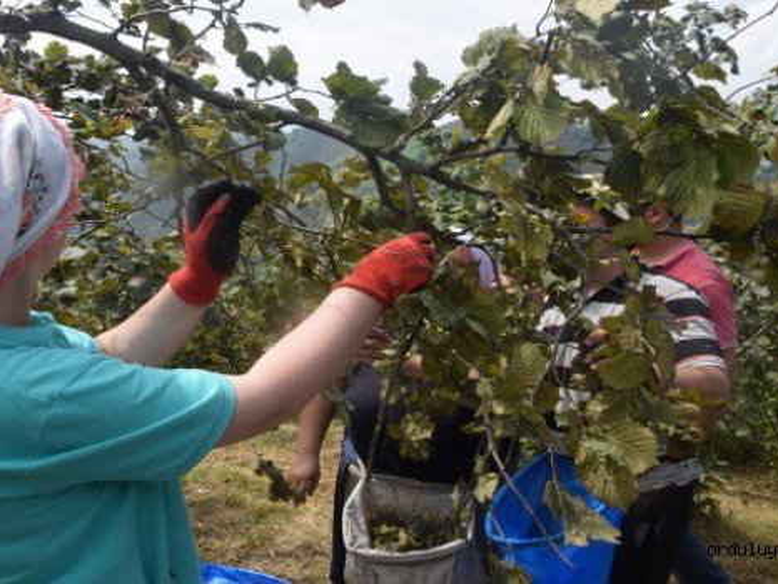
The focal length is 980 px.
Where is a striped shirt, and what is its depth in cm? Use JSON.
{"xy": [683, 349], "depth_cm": 214.2}
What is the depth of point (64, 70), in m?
2.69
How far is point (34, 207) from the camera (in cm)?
126.1
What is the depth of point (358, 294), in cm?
132.8
